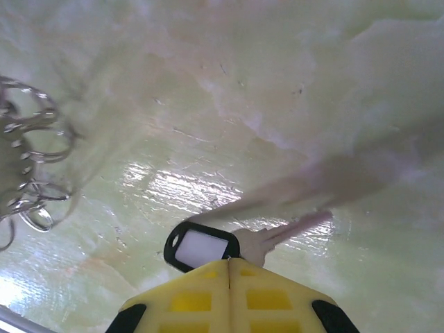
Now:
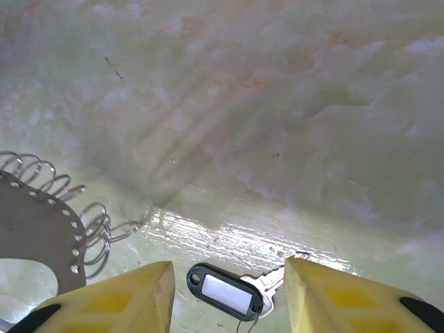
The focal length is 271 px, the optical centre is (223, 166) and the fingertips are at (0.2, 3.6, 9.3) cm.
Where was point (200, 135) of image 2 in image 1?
[194, 65]
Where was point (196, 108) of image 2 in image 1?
[190, 25]
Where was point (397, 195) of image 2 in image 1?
out of view
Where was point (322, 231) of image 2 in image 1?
[349, 190]
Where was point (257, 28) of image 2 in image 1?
out of view
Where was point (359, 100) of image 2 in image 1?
[423, 12]
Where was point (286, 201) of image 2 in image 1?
[306, 153]
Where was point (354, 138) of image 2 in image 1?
[409, 68]
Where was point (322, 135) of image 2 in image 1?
[365, 64]
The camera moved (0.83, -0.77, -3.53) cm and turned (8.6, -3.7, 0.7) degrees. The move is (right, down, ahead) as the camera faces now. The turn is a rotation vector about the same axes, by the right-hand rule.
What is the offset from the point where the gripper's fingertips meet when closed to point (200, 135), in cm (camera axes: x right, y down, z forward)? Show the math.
In image 1: (194, 65)
Lens distortion: small
Corrected for the turn = (194, 65) rotated by (-8.6, 3.7, -0.7) degrees = (212, 110)
Disparity in y = 110 - 135 = -25 px
Pixels from centre = 110 - 166 = -56 px
Depth = (focal length × move down - pixels from centre × move ahead) / disparity = (271 × (-0.77) - (-56) × (-3.53)) / (-25) = (-208.67 - 197.68) / (-25) = -406.35 / (-25) = 16.3 cm
Right of the camera = (x - centre x) × depth / focal length = (200 - 223) × 16.3 / 271 = -1.4 cm
Down from the camera = (y - centre y) × depth / focal length = (135 - 166) × 16.3 / 271 = -1.9 cm
From the fingertips = (right, down, depth) - fingertips = (-1.4, -1.9, 16.3) - (0.2, 3.6, 9.3) = (-1.6, -5.5, 7.0) cm
Would closing now pinch that exact spot? no
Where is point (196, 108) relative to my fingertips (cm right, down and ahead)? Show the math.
In image 1: (190, 25)
Lens distortion: small
Corrected for the turn = (190, 25) rotated by (-8.6, 3.7, -0.7) degrees = (208, 74)
Disparity in y = 74 - 108 = -34 px
Pixels from centre = 74 - 166 = -92 px
Depth = (focal length × move down - pixels from centre × move ahead) / disparity = (271 × (-0.77) - (-92) × (-3.53)) / (-34) = (-208.67 - 324.76) / (-34) = -533.43 / (-34) = 15.7 cm
Right of the camera = (x - centre x) × depth / focal length = (196 - 223) × 15.7 / 271 = -1.6 cm
Down from the camera = (y - centre y) × depth / focal length = (108 - 166) × 15.7 / 271 = -3.4 cm
From the fingertips = (right, down, depth) - fingertips = (-1.6, -3.4, 15.7) - (0.2, 3.6, 9.3) = (-1.8, -7.0, 6.4) cm
Would closing now pinch that exact spot? no
